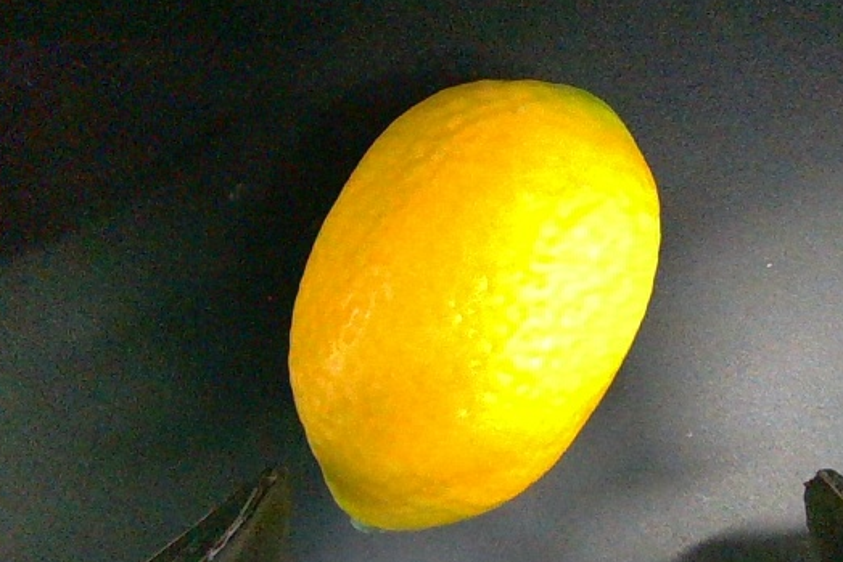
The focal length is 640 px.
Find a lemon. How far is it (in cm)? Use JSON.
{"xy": [478, 281], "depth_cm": 8.7}
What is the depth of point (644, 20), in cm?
13.3
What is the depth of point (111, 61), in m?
0.136
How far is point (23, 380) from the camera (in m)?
0.145
